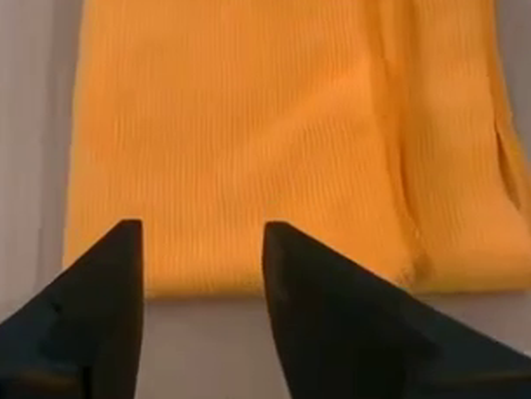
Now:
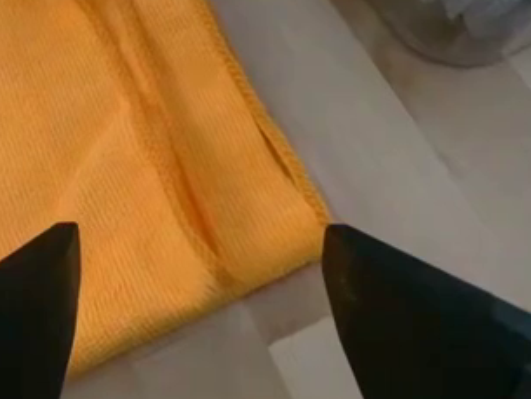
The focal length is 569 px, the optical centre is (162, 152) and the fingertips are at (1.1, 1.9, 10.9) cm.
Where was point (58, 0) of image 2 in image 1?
out of view
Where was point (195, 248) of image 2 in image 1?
[403, 228]
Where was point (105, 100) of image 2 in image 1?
[347, 50]
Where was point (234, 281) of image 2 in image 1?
[429, 276]
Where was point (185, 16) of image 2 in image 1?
out of view
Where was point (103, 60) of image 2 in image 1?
[358, 11]
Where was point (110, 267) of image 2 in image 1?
[305, 211]
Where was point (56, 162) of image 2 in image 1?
[279, 92]
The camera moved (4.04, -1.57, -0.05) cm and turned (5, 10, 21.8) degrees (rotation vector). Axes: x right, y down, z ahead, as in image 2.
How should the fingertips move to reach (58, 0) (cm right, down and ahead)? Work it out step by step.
Match in image 1: out of view, so can't triangulate
Depth ≈ 24.6 cm
Right of the camera = (x − centre x) × depth ÷ focal length = (58 − 162) × 24.6 ÷ 569 = -4.5 cm
Down from the camera = (y − centre y) × depth ÷ focal length = (0 − 152) × 24.6 ÷ 569 = -6.6 cm
From the fingertips = (right, down, depth) − fingertips = (-4.5, -6.6, 24.6) − (1.1, 1.9, 10.9) = (-5.6, -8.5, 13.7) cm
Between the fingers? no
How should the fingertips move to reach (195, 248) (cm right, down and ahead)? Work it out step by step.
Match in image 1: (403, 228)
Lens distortion: small
Corrected for the turn = (403, 228) rotated by (-5, -10, -21.8) degrees = (316, 199)
Shift in x = 316 − 195 = 121 px
Pixels from centre = 316 − 162 = 154 px
Depth = (focal length × move right − pixels from centre × move ahead) ÷ shift = (569 × 4.04 − 154 × (-0.05)) ÷ 121 = (2298.76 − (-7.7)) ÷ 121 = 2306.46 ÷ 121 = 19.1 cm
Right of the camera = (x − centre x) × depth ÷ focal length = (195 − 162) × 19.1 ÷ 569 = 1.1 cm
Down from the camera = (y − centre y) × depth ÷ focal length = (248 − 152) × 19.1 ÷ 569 = 3.2 cm
From the fingertips = (right, down, depth) − fingertips = (1.1, 3.2, 19.1) − (1.1, 1.9, 10.9) = (0.0, 1.3, 8.2) cm
Between the fingers? no
